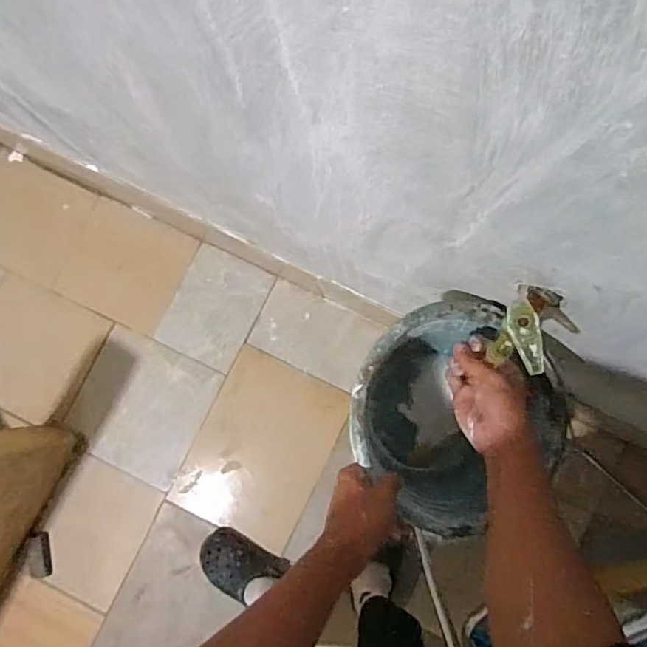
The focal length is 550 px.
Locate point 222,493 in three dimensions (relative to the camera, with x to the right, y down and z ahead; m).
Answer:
(-0.231, 0.402, 1.297)

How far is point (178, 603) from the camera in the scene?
4.195 ft

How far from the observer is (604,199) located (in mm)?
309

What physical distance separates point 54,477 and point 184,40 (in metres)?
1.197

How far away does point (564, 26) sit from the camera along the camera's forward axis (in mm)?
210

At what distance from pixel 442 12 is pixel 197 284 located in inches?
45.84

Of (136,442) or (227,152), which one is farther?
(136,442)

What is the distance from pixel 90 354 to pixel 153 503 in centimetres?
38.8

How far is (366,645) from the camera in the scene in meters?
1.059

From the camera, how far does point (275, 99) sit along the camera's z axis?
40.4 cm

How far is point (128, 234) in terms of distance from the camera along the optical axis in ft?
4.676

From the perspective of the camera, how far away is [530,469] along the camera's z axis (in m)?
0.531

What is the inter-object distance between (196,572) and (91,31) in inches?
45.96

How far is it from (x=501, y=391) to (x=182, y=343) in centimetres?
93.8

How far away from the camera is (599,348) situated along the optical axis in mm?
605

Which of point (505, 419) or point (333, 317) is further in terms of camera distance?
point (333, 317)

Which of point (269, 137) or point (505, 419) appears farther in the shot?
point (505, 419)

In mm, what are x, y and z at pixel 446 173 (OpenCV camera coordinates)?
(88, -105, 380)

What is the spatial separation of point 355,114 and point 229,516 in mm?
1120

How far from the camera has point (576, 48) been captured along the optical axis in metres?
0.218

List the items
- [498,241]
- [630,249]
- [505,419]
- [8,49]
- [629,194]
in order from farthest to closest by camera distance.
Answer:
[8,49], [505,419], [498,241], [630,249], [629,194]

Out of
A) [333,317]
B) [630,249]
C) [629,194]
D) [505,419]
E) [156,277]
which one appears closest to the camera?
[629,194]

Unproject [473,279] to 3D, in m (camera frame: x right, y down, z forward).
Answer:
(0.165, -0.047, 0.581)
